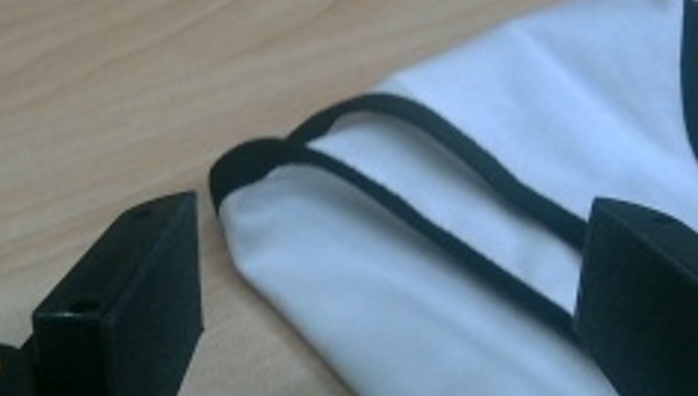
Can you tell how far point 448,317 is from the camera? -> approximately 141 mm
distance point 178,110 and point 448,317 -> approximately 91 mm
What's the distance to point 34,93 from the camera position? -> approximately 171 mm
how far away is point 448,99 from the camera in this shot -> approximately 184 mm
